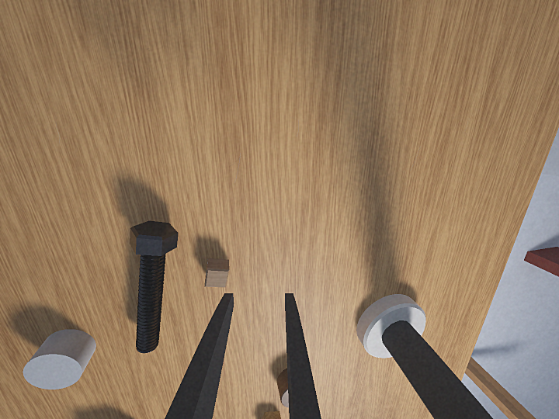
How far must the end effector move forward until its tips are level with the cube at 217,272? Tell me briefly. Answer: Around 66 mm forward.
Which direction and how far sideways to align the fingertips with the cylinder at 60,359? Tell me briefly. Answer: From here, 176 mm left.
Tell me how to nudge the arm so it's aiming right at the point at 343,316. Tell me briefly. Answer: About 94 mm right and 129 mm down.
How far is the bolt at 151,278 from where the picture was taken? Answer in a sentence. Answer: The bolt at 151,278 sits about 201 mm away.
